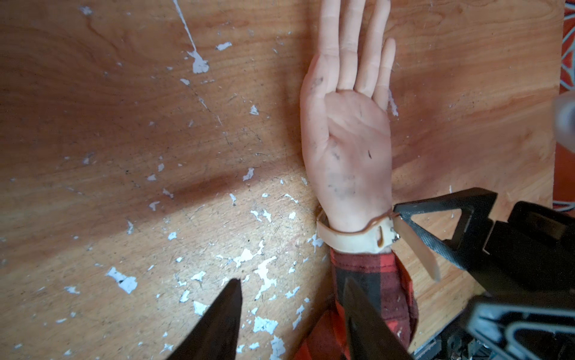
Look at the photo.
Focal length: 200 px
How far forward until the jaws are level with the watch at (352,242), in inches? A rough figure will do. Estimated 2 in.
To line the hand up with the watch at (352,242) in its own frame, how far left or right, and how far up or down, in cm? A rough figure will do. Move the gripper 5 cm to the right and 3 cm down.
